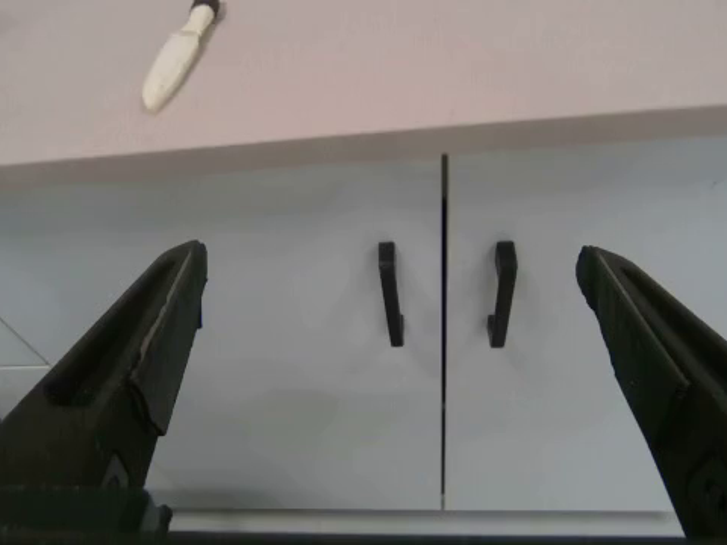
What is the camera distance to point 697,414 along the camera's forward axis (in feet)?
0.274

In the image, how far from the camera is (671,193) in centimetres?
31.1

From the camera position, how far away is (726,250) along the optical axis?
34.3 centimetres

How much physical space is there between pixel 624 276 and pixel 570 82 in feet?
0.745

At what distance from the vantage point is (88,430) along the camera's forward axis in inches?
2.81

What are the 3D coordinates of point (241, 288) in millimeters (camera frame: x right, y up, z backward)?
(-100, -13, -403)

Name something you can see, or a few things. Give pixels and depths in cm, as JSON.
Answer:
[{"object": "knife", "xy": [171, 68], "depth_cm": 35.7}]

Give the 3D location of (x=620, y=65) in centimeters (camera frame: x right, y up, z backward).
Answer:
(15.7, 12.7, -30.4)

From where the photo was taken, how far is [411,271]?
0.377 meters

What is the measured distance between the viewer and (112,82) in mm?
372

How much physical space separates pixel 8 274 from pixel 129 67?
194 millimetres

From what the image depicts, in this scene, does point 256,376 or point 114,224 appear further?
point 256,376

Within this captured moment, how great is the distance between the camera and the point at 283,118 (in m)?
0.306

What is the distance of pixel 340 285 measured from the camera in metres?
0.396

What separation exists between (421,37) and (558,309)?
0.236m

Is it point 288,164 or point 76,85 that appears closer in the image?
point 288,164

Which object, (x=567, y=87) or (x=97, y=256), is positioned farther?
(x=97, y=256)

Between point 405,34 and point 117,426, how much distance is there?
36.5cm
